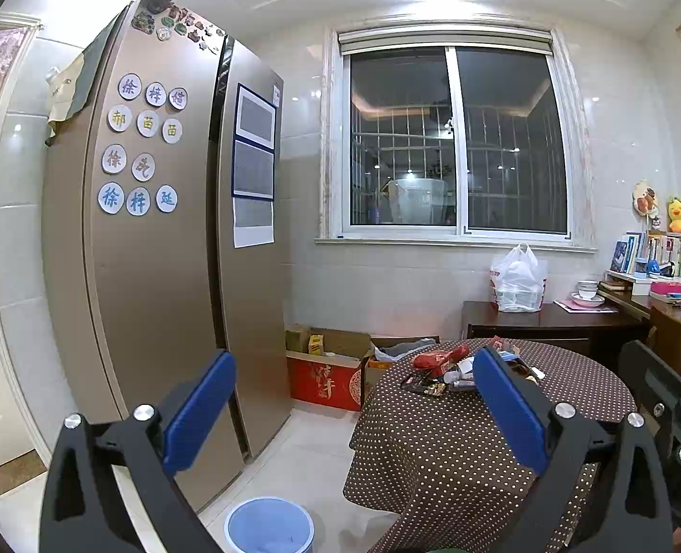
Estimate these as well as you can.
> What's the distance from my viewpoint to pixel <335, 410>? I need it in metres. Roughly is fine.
1.5 meters
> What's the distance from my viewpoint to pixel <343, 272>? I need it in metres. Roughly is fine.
1.6 meters
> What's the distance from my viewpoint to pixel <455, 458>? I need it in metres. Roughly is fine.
0.3 meters
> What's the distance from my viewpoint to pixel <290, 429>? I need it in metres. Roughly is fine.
1.3 meters
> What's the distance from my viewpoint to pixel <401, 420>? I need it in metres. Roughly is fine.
0.4 meters
